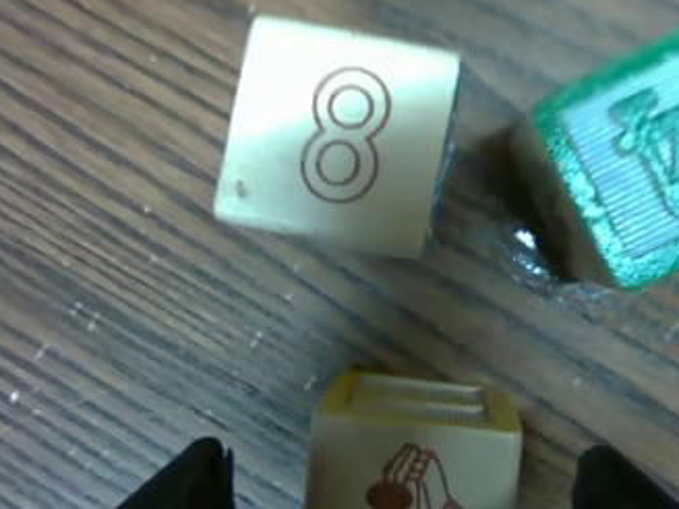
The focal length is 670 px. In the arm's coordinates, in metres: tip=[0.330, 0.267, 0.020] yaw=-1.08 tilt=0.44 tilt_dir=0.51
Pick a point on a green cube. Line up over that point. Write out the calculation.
Green cube: pixel (663, 158)
Where the gripper would land: (418, 479)
Gap right in the image ≈ 0.033 m
Gap up in the image ≈ 0.046 m
Image right, in the arm's axes = (cos(yaw), sin(yaw)) = (cos(-1.08), sin(-1.08)) = (0.471, -0.882)
Image up, in the arm's axes = (-sin(yaw), cos(yaw)) = (0.882, 0.471)
Move = gap right × image right + gap up × image up = 0.033 × (0.471, -0.882) + 0.046 × (0.882, 0.471) = (0.056, -0.007) m
Goal = tip + move = (0.330, 0.267) + (0.056, -0.007) = (0.386, 0.260) m
Length of the move = √(0.056² + (-0.007)²) = 0.056 m
Lined up already (within 0.02 m)? 0.056 ≥ 0.02, so no
